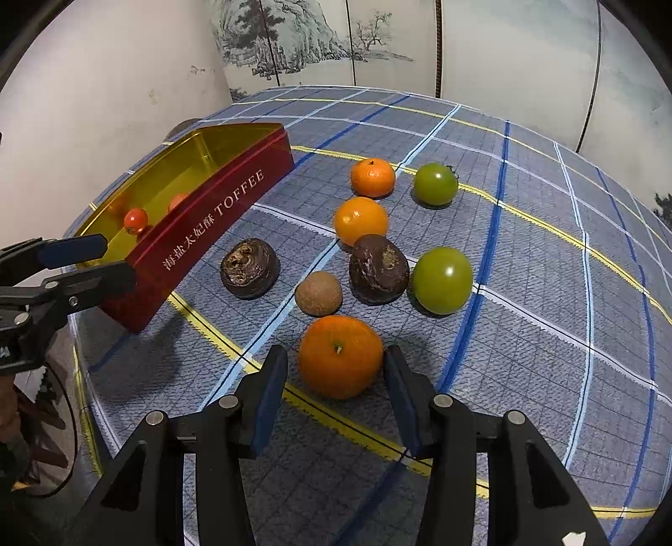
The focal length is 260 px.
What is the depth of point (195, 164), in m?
0.30
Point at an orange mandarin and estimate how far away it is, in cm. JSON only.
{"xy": [340, 357], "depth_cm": 10.4}
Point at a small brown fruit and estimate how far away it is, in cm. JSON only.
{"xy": [318, 293], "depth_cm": 13.6}
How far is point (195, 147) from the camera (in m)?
0.29
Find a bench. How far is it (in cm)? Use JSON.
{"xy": [546, 294], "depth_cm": 13.9}
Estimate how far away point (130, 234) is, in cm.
23.4
